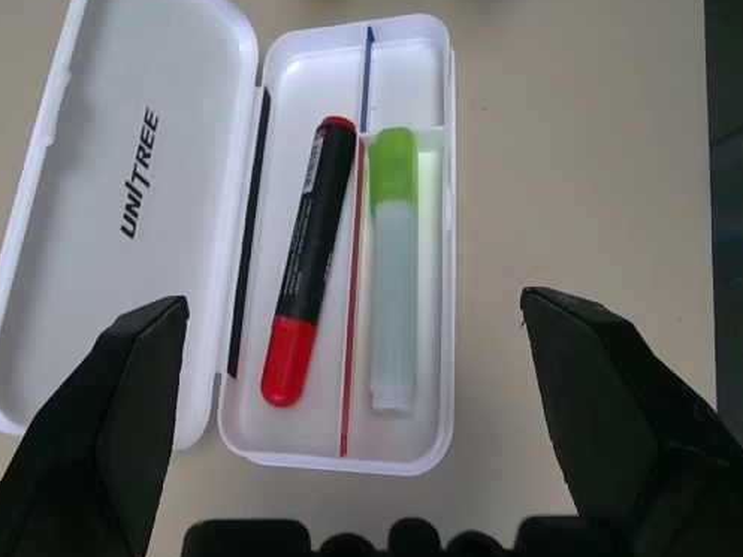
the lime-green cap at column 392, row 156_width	2 centimetres
